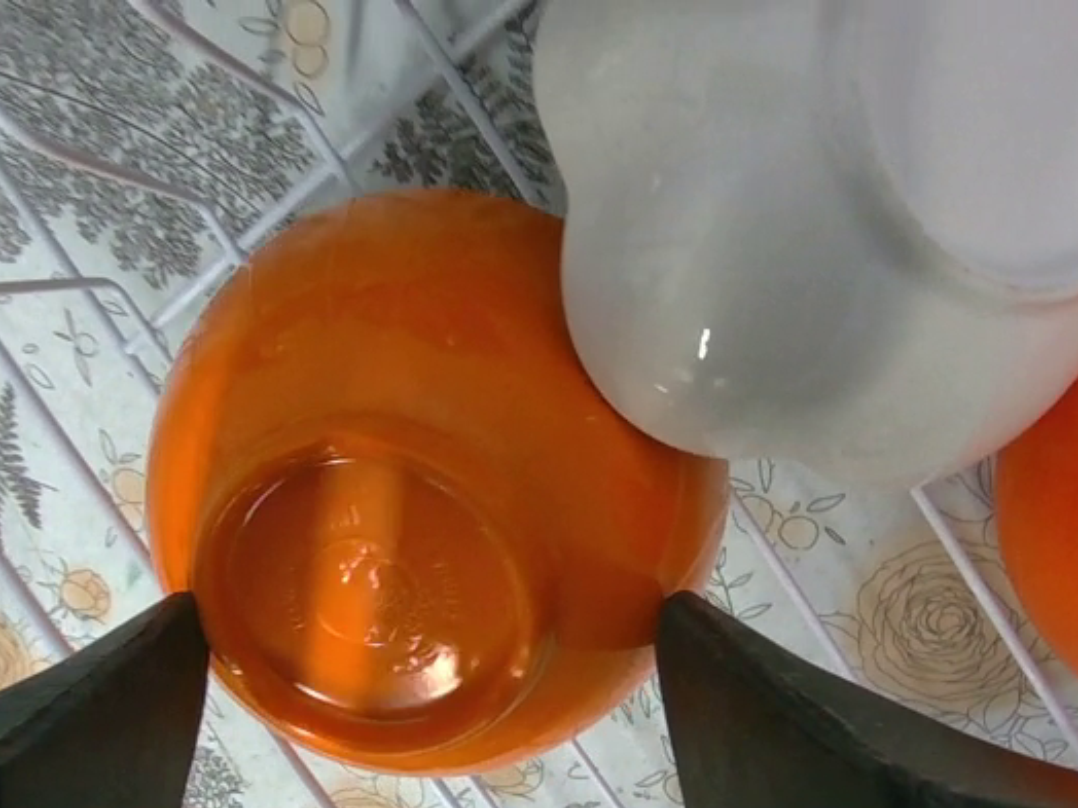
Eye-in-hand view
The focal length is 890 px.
In this photo, the way the white bowl seen at (875, 175) must go, left or right, to reach the orange bowl seen at (426, 529) is left.
Looking at the image, the white bowl seen at (875, 175) is positioned relative to the orange bowl seen at (426, 529) in this vertical direction: up.
